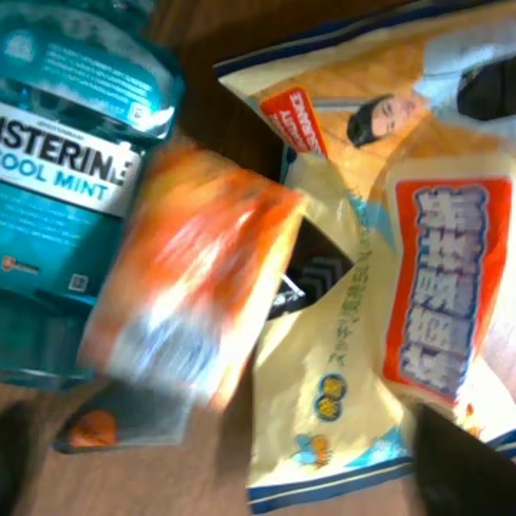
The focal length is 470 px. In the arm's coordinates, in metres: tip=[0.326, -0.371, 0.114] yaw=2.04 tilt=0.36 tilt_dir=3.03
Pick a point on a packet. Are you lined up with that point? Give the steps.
Packet: pixel (179, 314)
Spot straight below the gripper: (178, 333)
Error right in the picture ≈ 0.000 m
Error up in the picture ≈ 0.007 m
Picture right, in the arm's axes = (cos(yaw), sin(yaw)) = (cos(2.04), sin(2.04)) = (-0.452, 0.892)
Picture up, in the arm's axes = (-sin(yaw), cos(yaw)) = (-0.892, -0.452)
Move = error right × picture right + error up × picture up = 0.000 × (-0.452, 0.892) + 0.007 × (-0.892, -0.452) = (-0.006, -0.003) m
Goal = tip + move = (0.326, -0.371) + (-0.006, -0.003) = (0.320, -0.374) m
Distance to move = √((-0.006)² + (-0.003)²) = 0.007 m
Lined up (within 0.02 m)? 0.007 < 0.02, so yes
